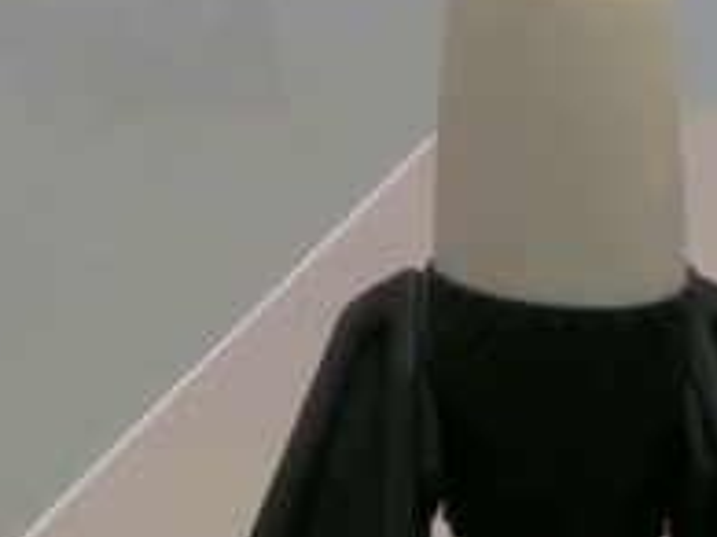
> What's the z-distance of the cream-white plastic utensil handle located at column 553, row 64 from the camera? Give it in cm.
9.8
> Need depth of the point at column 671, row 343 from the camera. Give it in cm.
10.5
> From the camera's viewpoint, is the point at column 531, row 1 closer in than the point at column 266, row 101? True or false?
true
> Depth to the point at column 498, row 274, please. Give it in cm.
10.5
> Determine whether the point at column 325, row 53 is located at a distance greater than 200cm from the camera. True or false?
false
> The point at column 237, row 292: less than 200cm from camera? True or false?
true
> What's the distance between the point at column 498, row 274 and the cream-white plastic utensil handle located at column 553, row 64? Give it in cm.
1.9
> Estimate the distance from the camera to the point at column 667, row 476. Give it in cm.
10.8
